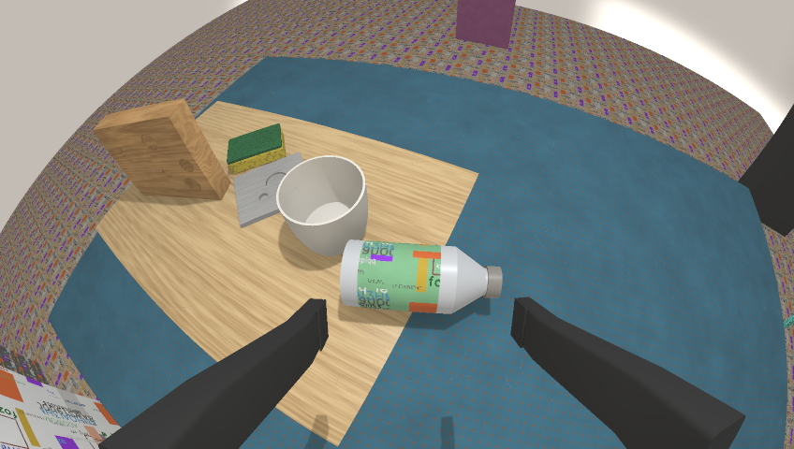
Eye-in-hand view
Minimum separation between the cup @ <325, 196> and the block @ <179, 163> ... 5.2in
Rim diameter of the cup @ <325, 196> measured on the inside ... 3.4in
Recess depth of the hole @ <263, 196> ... 0.2in
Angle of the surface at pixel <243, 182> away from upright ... 90 deg
